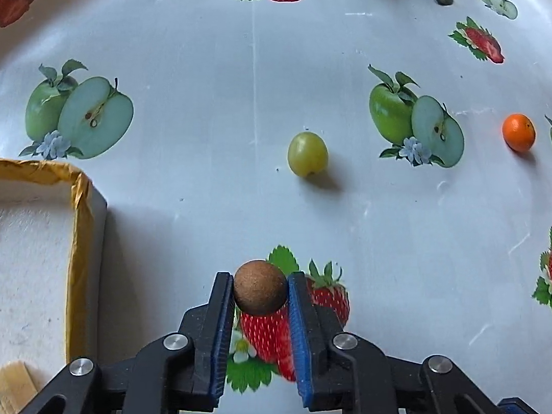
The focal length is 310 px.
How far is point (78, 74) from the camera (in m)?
0.188
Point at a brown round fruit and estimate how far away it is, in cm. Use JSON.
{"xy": [261, 288], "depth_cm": 11.2}
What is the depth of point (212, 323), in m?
0.091
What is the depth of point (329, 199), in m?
0.186
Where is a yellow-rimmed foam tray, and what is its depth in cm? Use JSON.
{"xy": [6, 217], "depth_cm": 15.5}
